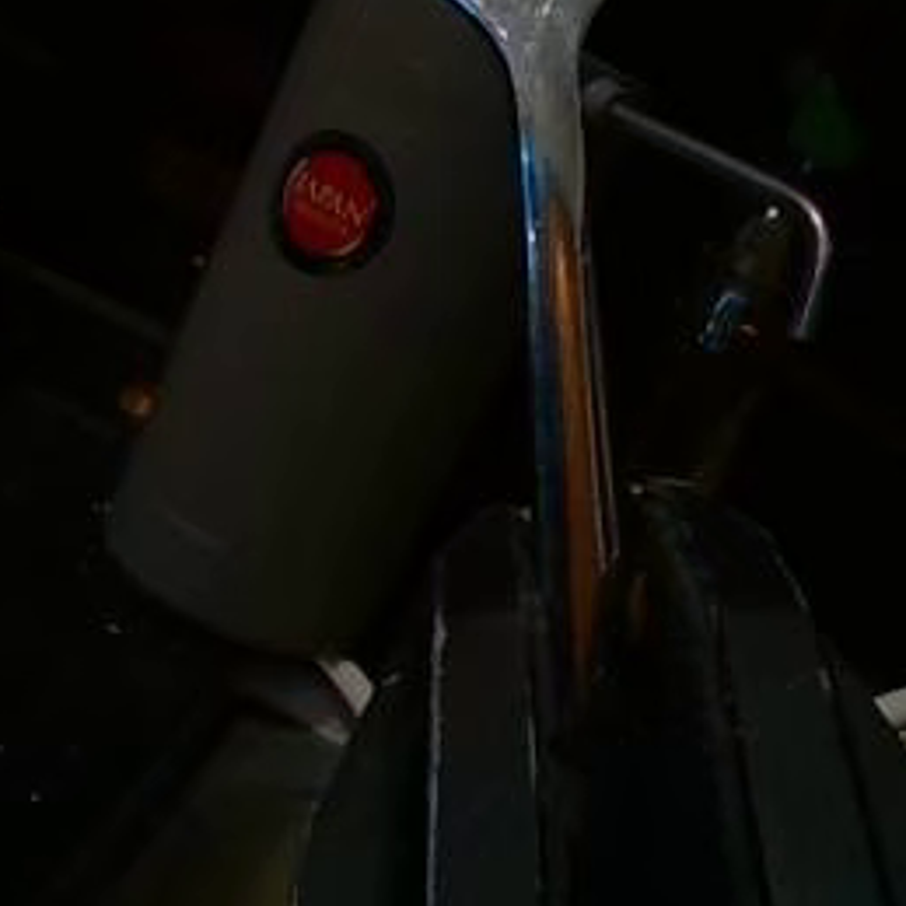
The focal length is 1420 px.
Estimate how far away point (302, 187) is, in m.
0.482
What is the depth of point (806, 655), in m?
0.082
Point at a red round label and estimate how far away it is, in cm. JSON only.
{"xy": [327, 211], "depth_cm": 47.9}
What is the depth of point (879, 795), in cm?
7.5
